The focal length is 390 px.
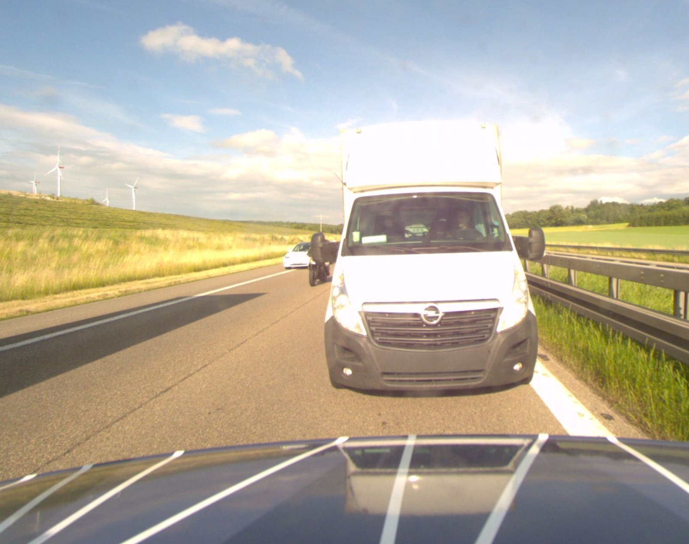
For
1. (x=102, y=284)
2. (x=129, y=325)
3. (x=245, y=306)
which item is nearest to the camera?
(x=129, y=325)

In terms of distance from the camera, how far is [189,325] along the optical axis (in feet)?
28.4

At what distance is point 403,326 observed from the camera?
325 centimetres

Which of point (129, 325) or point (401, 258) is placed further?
point (129, 325)

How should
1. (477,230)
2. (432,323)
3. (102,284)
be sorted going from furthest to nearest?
(102,284)
(477,230)
(432,323)

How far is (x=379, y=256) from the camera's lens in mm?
4104

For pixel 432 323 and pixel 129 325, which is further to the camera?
pixel 129 325

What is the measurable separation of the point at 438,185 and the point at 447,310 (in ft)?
5.97

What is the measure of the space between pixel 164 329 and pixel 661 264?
23552mm

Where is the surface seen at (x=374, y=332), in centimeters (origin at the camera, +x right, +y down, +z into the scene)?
(29, 51, 335)

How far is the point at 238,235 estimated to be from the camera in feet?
228

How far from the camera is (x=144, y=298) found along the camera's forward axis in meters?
13.8

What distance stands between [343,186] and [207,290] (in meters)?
10.5

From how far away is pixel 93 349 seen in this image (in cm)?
727

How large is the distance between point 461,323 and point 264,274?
17673 mm

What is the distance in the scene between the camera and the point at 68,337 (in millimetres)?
8428

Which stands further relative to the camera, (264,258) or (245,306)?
(264,258)

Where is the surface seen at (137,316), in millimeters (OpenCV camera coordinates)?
(-4680, 989, 10275)

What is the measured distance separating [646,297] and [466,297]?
2.01 m

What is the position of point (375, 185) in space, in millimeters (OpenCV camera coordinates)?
(393, -1010, 4448)

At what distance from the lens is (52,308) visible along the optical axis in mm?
12144

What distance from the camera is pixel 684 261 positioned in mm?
19613

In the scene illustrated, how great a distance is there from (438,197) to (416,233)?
1114 mm
